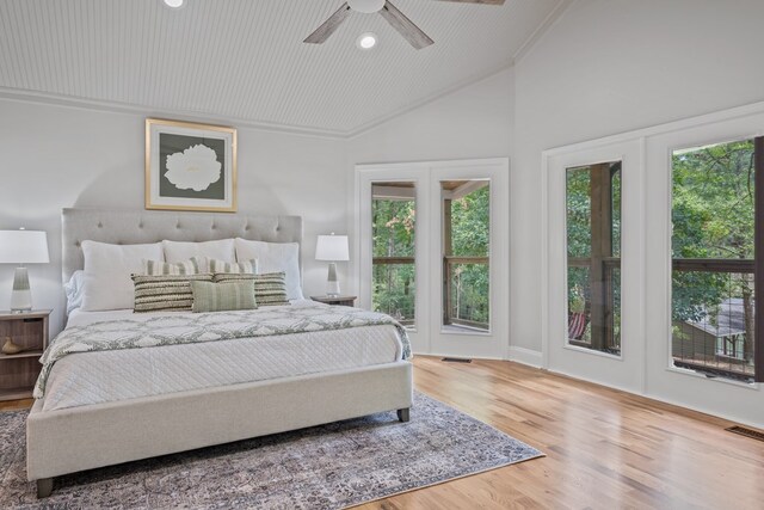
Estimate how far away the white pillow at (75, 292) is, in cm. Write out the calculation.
Edge pixels: (75, 271), (72, 312)
Real size ≈ 33.1 cm
Apparent size = √((75 − 72)² + (312 − 271)²) = 41 px
Focal length ≈ 490 px
Depth = focal length × real size / apparent size = 490 × 33.1 / 41 = 395.6 cm
